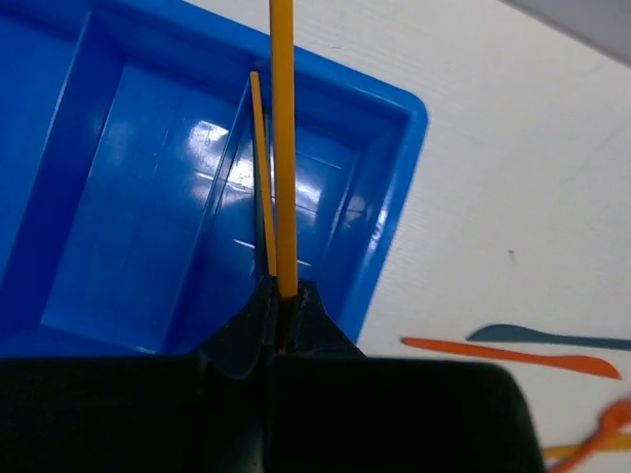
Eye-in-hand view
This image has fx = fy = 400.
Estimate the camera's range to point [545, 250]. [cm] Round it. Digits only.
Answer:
31
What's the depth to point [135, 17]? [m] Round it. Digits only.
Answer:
0.19
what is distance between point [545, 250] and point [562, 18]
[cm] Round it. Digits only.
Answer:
17
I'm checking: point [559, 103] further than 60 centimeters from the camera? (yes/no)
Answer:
No
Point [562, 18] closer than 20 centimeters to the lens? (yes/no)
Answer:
No
